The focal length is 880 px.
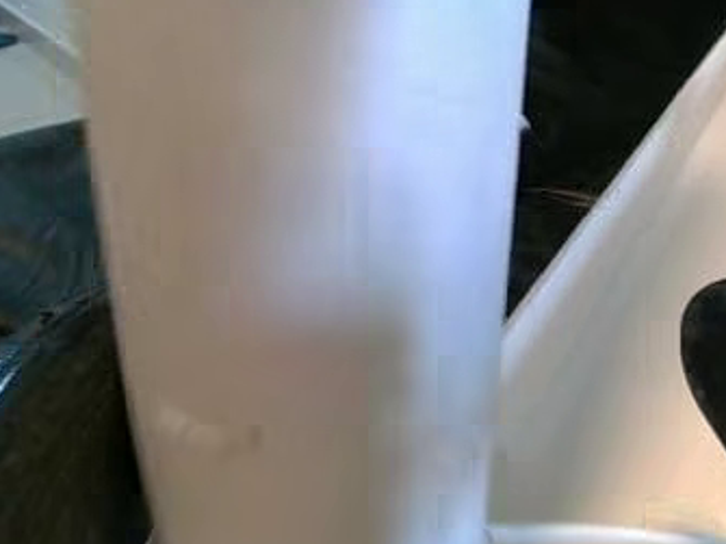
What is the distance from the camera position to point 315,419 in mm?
69

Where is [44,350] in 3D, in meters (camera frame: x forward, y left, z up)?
(0.073, 0.026, -0.006)

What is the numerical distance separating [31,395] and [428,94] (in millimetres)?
38

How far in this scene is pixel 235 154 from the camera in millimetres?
60

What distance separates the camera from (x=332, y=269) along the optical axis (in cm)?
6.4

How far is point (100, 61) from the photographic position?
0.063m

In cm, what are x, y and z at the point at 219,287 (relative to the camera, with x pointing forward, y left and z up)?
(6.5, 1.1, -0.1)

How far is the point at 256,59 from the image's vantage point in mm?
58

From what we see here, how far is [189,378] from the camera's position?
2.69 inches

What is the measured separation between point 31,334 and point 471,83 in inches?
1.71

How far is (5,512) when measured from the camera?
2.45 inches

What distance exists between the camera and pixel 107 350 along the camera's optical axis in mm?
73

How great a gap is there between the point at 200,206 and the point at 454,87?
0.020 metres

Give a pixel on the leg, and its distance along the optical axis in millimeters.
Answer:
(306,211), 62 millimeters
